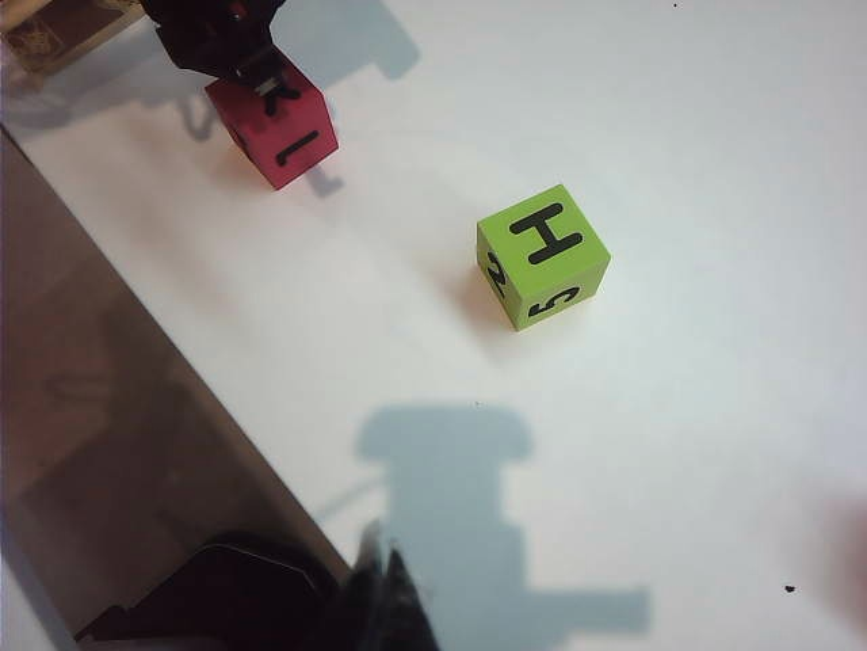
The green block at (543, 257) is roughly sixty-two millimetres across.
Of the red block at (285, 143) and the green block at (543, 257), the lower depth value goes to the green block.
